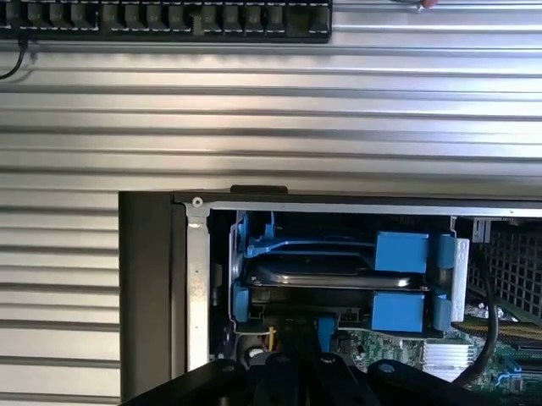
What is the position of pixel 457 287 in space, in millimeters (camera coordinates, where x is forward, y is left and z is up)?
(172, -97, -42)

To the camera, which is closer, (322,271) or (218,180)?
(322,271)

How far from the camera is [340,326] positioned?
185 mm

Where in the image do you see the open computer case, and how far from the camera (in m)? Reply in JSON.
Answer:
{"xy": [153, 288], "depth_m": 0.164}

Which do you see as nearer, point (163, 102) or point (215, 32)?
point (215, 32)

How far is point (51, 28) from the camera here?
1.005ft

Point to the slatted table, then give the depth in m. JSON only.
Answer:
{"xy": [255, 111], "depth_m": 0.330}

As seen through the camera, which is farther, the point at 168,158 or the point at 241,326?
the point at 168,158

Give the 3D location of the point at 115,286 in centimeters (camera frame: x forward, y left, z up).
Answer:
(34.7, 16.2, -8.3)

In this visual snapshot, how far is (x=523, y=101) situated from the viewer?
0.32m

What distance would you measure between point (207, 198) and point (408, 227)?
0.11m

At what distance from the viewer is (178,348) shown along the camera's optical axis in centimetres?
16.6

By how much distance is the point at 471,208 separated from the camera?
0.16 meters

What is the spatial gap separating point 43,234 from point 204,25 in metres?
0.27

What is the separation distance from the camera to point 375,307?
17.5 centimetres

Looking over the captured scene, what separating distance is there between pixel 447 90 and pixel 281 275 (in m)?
0.26

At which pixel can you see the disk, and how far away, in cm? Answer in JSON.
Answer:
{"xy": [330, 271], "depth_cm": 18.8}

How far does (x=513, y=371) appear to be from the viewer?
0.979ft

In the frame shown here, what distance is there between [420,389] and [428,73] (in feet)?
1.04

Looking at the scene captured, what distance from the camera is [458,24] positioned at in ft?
1.04
